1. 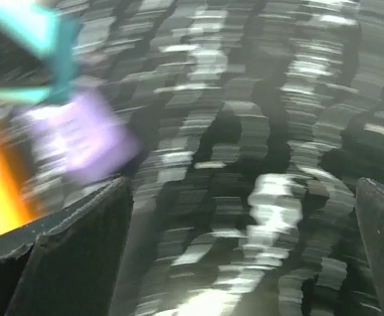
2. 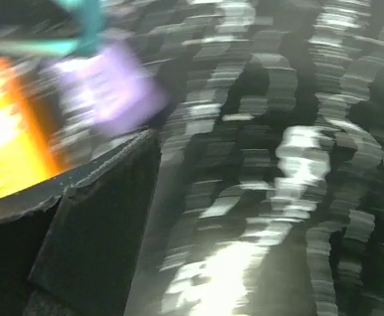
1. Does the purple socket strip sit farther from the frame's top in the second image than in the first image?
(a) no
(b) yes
a
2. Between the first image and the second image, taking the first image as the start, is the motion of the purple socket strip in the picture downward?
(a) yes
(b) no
b
